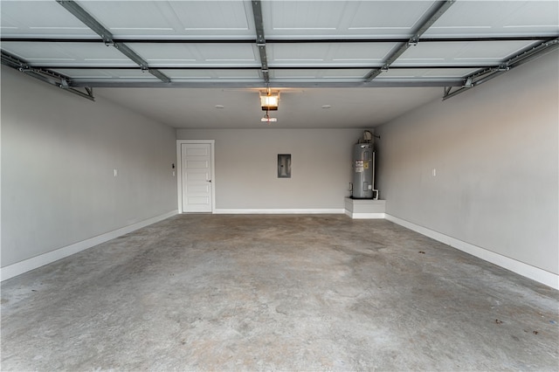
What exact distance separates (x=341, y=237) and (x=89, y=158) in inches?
178

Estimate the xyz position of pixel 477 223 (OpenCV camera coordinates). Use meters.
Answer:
(2.88, 0.55, 3.54)

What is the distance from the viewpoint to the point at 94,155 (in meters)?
4.05

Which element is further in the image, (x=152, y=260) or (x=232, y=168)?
(x=232, y=168)

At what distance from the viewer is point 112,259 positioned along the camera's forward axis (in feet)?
11.2

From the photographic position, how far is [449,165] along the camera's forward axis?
4.10 meters

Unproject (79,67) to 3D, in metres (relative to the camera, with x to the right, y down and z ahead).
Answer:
(-2.40, -1.42, 2.92)

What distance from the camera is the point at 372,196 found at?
6.89 meters

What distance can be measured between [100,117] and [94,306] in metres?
3.32

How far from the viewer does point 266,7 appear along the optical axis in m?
1.89

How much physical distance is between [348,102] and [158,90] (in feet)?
10.7

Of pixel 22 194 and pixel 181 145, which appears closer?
pixel 22 194

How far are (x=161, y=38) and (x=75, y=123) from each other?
2.46 meters

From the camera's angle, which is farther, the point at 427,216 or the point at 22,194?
the point at 427,216

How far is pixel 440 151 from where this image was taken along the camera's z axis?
4.31 metres

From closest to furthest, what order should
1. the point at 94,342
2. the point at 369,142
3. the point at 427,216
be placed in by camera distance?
the point at 94,342, the point at 427,216, the point at 369,142

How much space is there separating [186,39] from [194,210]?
18.8ft

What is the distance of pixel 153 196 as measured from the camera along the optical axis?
5.89 meters

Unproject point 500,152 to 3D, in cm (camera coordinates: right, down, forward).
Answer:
(287, -44, 316)

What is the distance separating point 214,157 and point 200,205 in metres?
1.51

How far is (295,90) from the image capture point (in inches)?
151

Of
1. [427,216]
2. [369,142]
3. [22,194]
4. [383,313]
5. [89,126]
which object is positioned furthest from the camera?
[369,142]

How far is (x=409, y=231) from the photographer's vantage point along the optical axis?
16.5 feet
